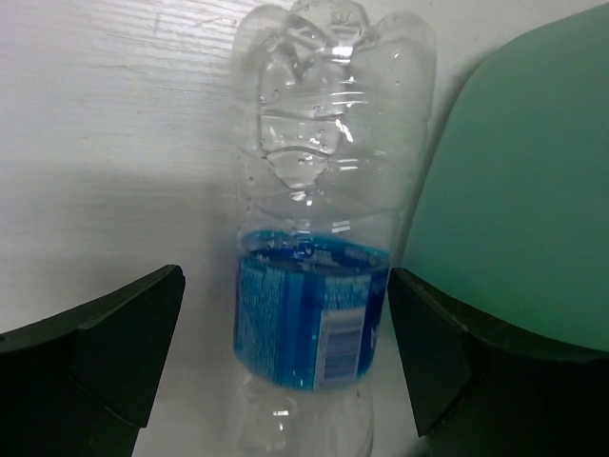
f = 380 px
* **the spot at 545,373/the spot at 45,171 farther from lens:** the spot at 45,171
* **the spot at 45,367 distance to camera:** 70 mm
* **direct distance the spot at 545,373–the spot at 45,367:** 85 mm
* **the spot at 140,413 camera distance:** 111 mm
